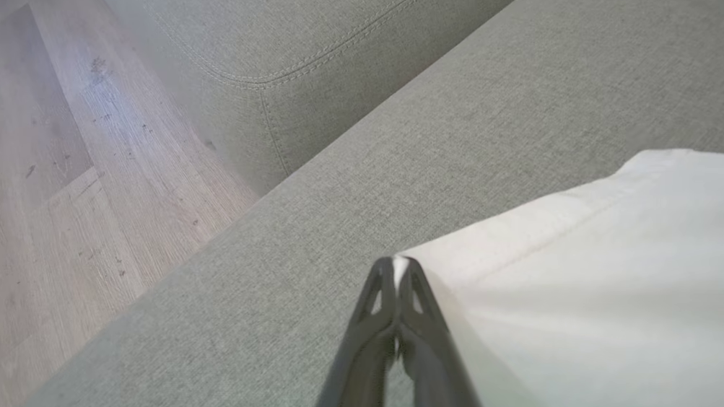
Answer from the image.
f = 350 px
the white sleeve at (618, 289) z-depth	11.3 cm
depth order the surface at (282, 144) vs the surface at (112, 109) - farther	The surface at (112, 109)
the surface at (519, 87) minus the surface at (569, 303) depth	6.5 cm
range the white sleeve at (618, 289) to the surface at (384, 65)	26.9 cm
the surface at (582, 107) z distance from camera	16.0 cm
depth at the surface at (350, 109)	32.4 cm
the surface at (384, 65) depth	32.5 cm
